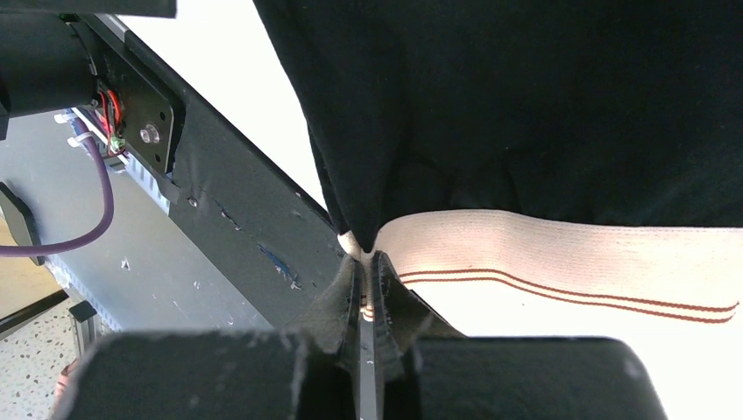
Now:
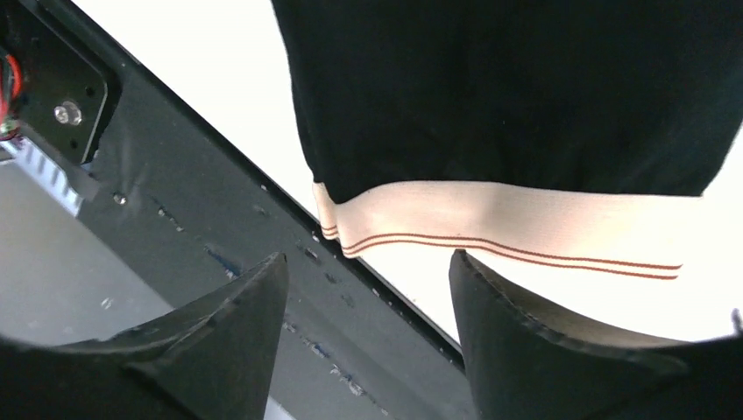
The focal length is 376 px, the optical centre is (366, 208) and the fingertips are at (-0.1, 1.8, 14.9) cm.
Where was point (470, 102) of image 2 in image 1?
[469, 130]
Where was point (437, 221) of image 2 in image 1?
[448, 254]
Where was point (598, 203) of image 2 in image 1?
[615, 236]
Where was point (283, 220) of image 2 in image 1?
[316, 224]
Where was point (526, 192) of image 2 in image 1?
[534, 223]
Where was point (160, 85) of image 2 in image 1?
[210, 106]
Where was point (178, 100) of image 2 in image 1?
[224, 119]
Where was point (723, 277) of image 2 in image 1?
out of view
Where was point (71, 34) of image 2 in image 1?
[146, 68]
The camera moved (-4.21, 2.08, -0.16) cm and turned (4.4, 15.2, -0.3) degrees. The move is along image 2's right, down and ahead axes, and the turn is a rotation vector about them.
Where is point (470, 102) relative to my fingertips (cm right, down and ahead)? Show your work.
In image 1: (469, 130)
Lens distortion: small
Corrected for the turn = (469, 130) rotated by (-4.4, -15.2, 0.3) degrees = (366, 162)
Disparity in x = 366 - 470 = -104 px
Pixels from centre = 366 - 366 = 0 px
Depth = (focal length × move right - pixels from centre × move ahead) / disparity = (376 × (-4.21) - 0 × (-0.16)) / (-104) = (-1582.96 - 0) / (-104) = -1582.96 / (-104) = 15.2 cm
Right of the camera = (x - centre x) × depth / focal length = (470 - 366) × 15.2 / 376 = 4.2 cm
Down from the camera = (y - centre y) × depth / focal length = (102 - 208) × 15.2 / 376 = -4.3 cm
From the fingertips = (right, down, depth) - fingertips = (4.2, -4.3, 15.2) - (-0.1, 1.8, 14.9) = (4.3, -6.1, 0.3) cm
Is that point where the fingertips would close? no
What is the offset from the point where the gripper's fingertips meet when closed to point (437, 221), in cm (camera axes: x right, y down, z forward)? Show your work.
In image 1: (448, 254)
Lens distortion: small
Corrected for the turn = (448, 254) rotated by (-4.4, -15.2, 0.3) degrees = (347, 283)
Disparity in x = 347 - 437 = -90 px
Pixels from centre = 347 - 366 = -19 px
Depth = (focal length × move right - pixels from centre × move ahead) / disparity = (376 × (-4.21) - (-19) × (-0.16)) / (-90) = (-1582.96 - 3.04) / (-90) = -1586 / (-90) = 17.6 cm
Right of the camera = (x - centre x) × depth / focal length = (437 - 366) × 17.6 / 376 = 3.3 cm
Down from the camera = (y - centre y) × depth / focal length = (221 - 208) × 17.6 / 376 = 0.6 cm
From the fingertips = (right, down, depth) - fingertips = (3.3, 0.6, 17.6) - (-0.1, 1.8, 14.9) = (3.4, -1.2, 2.7) cm
Is that point where the fingertips would close? no
